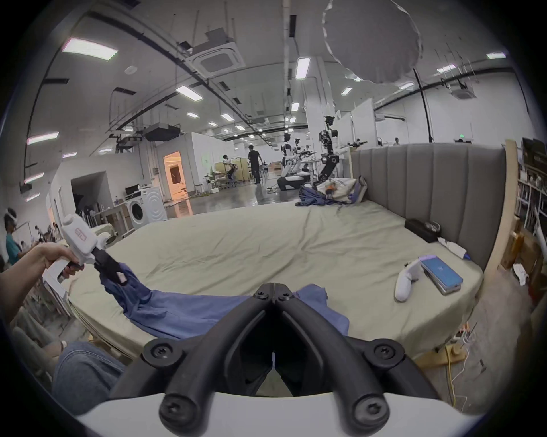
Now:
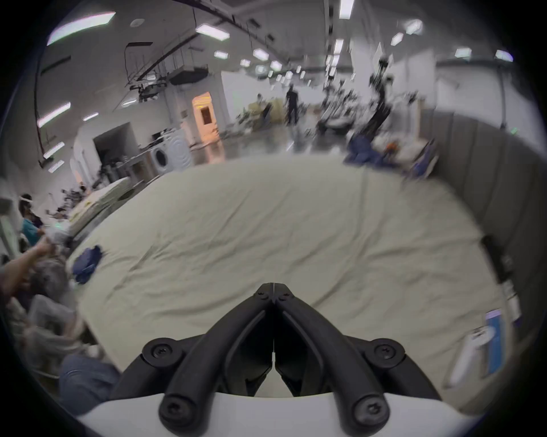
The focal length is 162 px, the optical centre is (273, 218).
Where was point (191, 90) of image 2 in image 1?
[163, 148]
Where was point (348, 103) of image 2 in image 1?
[304, 160]
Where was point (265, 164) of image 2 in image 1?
[236, 213]
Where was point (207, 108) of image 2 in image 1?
[176, 168]
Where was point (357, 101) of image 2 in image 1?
[312, 157]
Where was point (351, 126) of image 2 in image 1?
[307, 179]
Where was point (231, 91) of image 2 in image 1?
[199, 152]
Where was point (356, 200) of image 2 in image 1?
[301, 224]
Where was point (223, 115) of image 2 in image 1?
[192, 174]
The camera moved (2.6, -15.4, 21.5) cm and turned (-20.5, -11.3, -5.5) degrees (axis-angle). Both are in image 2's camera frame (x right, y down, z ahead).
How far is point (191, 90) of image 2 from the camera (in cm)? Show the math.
In image 1: (163, 148)
Lens distortion: too large to triangulate
Depth by eye ≈ 510.1 cm
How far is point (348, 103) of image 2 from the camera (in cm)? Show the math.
In image 1: (304, 160)
Lens distortion: too large to triangulate
Depth by eye ≈ 280.8 cm
